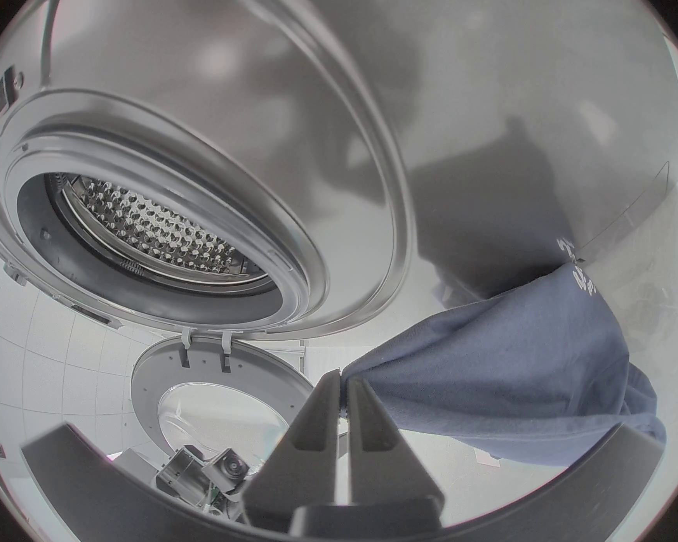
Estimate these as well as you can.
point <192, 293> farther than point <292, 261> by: 174 mm.
